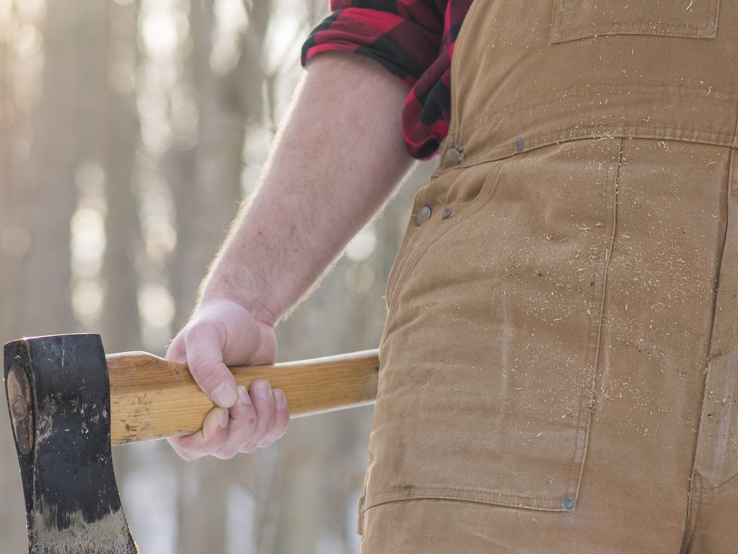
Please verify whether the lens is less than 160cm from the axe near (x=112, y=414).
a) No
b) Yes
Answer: b
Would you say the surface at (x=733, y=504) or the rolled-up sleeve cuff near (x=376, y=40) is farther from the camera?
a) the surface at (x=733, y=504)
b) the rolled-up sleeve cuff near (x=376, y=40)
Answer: b
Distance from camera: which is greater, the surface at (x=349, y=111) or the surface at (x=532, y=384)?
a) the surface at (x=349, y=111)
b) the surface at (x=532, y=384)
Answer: a
